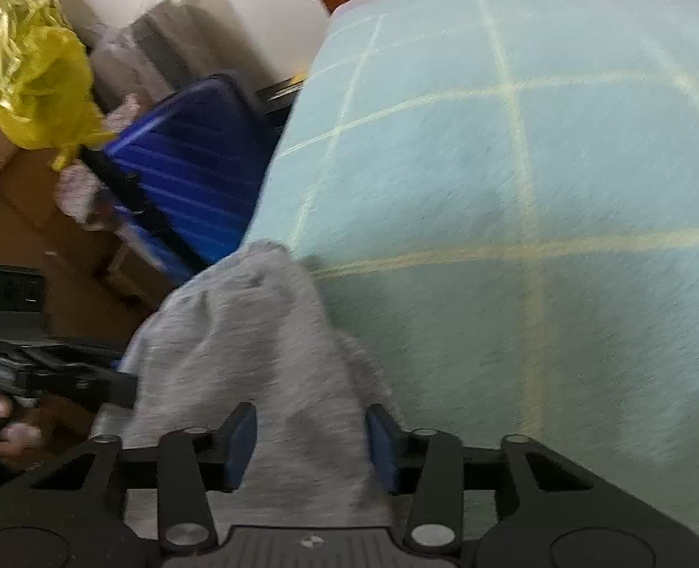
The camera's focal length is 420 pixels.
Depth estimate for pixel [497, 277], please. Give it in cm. 18.0
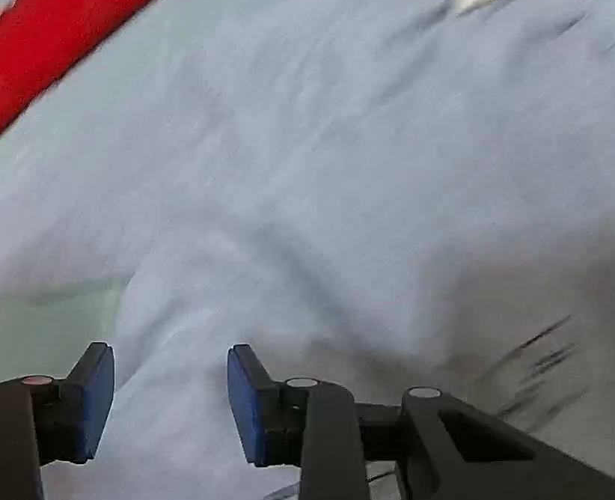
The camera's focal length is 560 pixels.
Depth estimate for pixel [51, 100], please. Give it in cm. 66.7
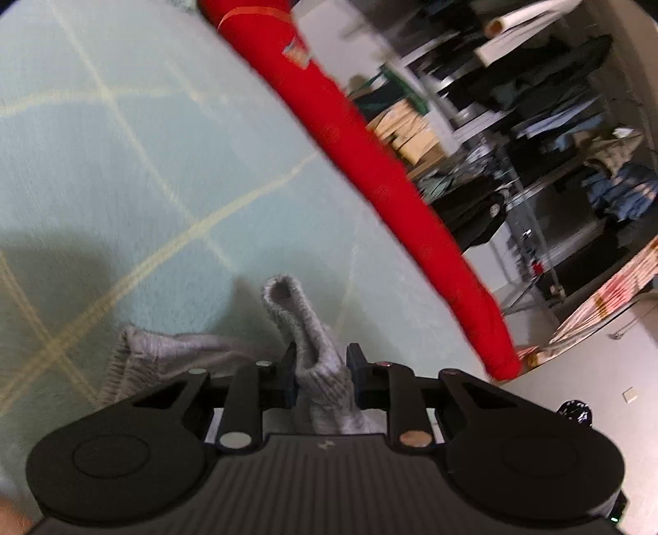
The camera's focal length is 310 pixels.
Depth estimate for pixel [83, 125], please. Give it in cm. 14.7
